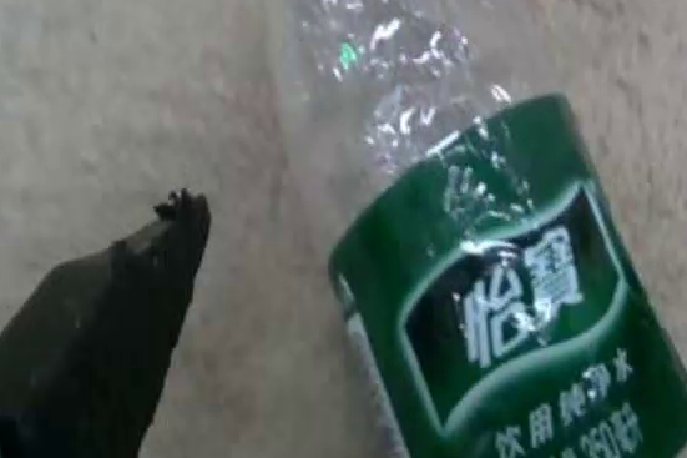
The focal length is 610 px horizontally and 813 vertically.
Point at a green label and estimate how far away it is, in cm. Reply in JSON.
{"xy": [534, 391], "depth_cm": 9.6}
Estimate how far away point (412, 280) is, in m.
0.101
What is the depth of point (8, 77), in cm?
14.4
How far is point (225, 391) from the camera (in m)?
0.138
